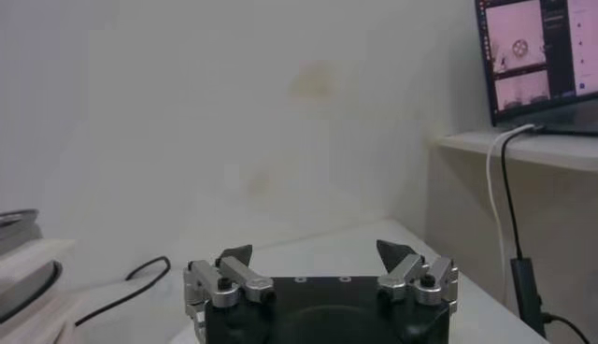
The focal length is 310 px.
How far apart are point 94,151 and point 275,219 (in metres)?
0.39

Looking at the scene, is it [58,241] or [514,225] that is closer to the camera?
[58,241]

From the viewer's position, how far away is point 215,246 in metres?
0.66

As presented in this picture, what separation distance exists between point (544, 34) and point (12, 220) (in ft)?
2.99

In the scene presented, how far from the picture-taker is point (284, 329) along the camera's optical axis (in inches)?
5.05

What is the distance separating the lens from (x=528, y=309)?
1.395 ft

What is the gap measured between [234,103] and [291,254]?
1.052 ft

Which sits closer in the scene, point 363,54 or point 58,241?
point 58,241

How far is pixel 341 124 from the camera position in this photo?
25.30 inches

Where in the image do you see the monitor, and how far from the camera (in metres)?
[541,59], 0.581 metres

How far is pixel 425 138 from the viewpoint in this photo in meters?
0.67

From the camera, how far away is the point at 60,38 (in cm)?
56.3

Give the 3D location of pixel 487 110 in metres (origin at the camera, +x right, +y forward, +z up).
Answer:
(0.407, 0.668, 0.146)

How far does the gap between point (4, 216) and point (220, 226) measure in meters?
0.34

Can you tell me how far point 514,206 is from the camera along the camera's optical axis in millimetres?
702

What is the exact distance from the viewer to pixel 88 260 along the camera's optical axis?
2.098ft

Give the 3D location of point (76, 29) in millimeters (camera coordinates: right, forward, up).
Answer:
(-416, 563, 273)

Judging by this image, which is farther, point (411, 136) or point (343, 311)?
point (411, 136)
